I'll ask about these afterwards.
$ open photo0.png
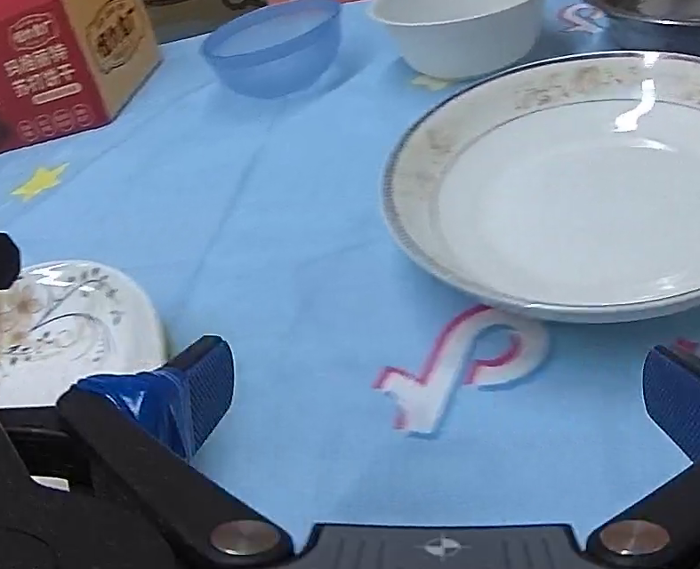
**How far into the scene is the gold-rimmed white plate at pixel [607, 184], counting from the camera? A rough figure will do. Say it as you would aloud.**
twenty-six centimetres

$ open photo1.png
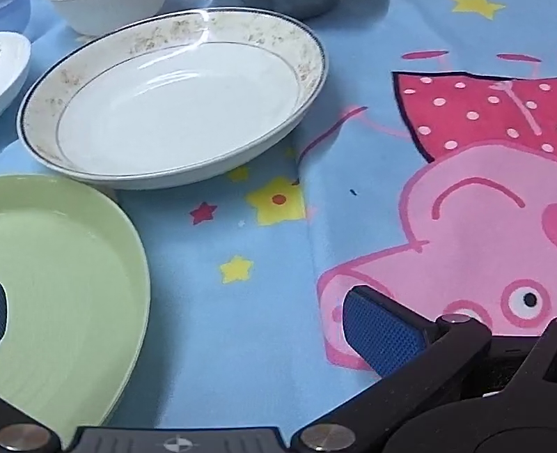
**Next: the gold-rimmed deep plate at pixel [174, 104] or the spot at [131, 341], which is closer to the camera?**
the spot at [131, 341]

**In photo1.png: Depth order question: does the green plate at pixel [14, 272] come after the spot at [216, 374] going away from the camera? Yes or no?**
yes

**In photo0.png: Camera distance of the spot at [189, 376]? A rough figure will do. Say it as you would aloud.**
twelve centimetres

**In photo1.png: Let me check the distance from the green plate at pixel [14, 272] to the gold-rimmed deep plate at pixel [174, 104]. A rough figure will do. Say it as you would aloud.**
fourteen centimetres

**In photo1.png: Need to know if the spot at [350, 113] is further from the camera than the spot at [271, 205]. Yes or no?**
yes

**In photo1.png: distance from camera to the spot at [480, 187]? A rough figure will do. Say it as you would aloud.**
twenty-three centimetres

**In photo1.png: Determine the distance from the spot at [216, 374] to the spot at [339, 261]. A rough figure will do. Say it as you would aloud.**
seven centimetres

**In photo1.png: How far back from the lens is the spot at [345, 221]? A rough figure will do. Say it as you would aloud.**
twenty-two centimetres

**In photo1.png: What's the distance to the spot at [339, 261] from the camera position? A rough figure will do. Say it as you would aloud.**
twenty-one centimetres

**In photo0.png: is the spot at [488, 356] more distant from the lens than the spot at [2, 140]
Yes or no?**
no

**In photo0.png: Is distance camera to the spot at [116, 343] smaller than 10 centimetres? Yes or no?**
no

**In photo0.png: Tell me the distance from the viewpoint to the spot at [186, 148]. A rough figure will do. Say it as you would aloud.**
forty-one centimetres

